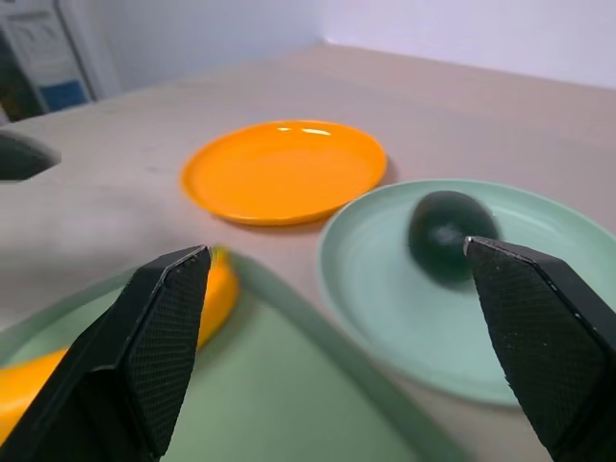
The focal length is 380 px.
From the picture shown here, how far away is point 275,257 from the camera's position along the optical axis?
281mm

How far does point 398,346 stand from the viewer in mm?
208

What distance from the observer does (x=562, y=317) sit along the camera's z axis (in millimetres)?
66

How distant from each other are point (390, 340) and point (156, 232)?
21.5cm

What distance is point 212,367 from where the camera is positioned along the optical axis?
211 mm

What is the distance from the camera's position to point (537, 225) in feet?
0.893

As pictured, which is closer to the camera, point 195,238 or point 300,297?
point 300,297

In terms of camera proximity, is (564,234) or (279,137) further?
(279,137)

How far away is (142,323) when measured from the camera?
0.208 feet

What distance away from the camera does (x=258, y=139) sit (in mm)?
440

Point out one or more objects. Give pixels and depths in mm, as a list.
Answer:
- mint green plate (385,309): 228 mm

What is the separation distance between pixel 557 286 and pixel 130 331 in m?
0.076

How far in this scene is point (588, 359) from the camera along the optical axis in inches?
2.39

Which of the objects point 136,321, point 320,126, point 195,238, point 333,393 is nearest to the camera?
point 136,321

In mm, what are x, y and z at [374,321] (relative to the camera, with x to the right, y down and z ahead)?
(42, 53, 222)

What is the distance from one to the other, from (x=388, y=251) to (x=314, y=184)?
0.392ft

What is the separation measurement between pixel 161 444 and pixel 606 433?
0.074 meters

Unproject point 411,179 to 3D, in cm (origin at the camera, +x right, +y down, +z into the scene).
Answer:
(10.0, -4.7, 34.9)
